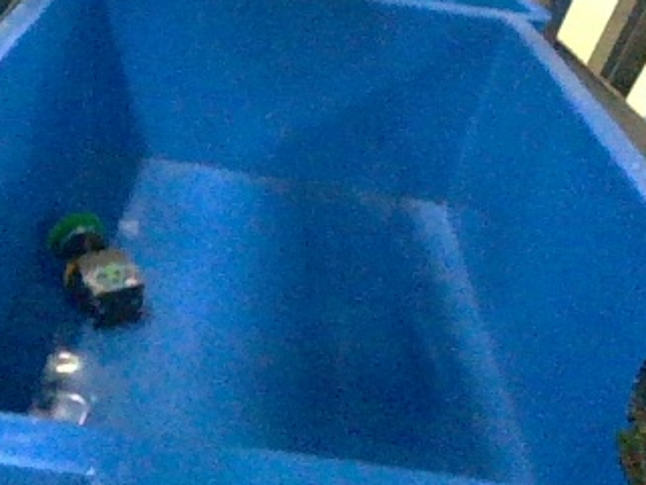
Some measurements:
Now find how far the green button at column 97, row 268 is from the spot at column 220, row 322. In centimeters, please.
8.8 cm
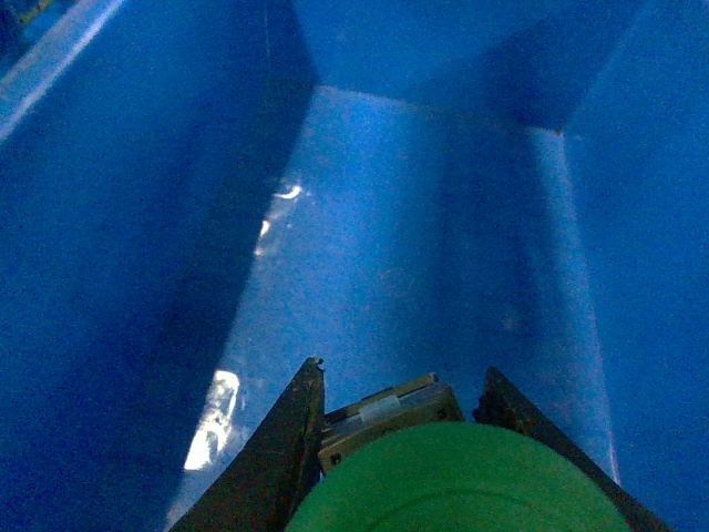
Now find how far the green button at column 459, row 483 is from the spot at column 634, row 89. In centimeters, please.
39.7 cm
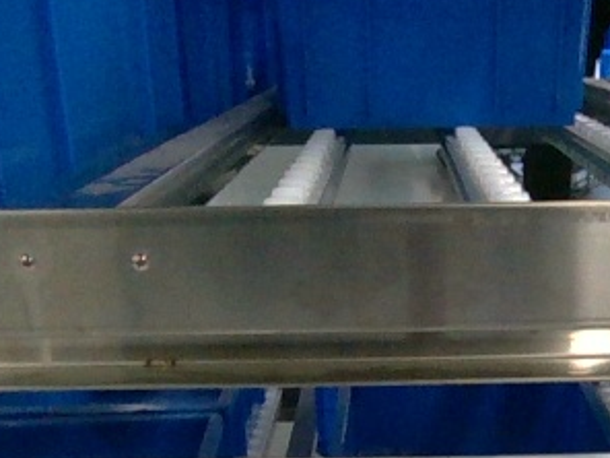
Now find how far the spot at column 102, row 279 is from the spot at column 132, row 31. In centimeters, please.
33.3 cm
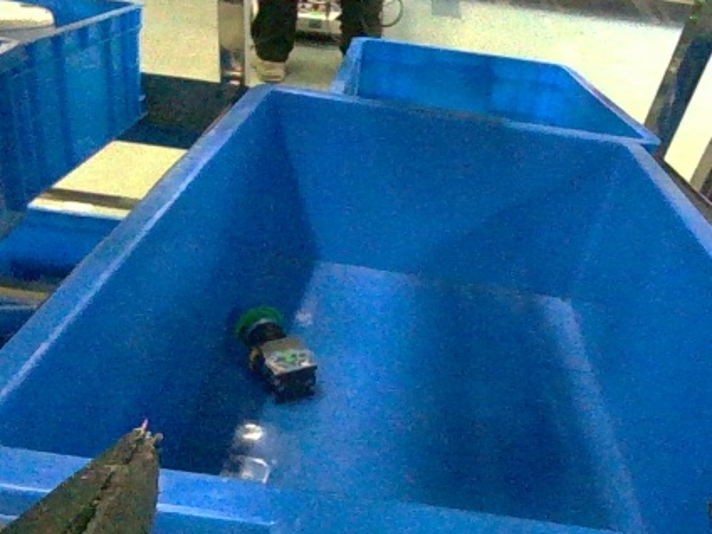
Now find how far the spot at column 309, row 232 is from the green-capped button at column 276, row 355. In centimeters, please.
21.0 cm
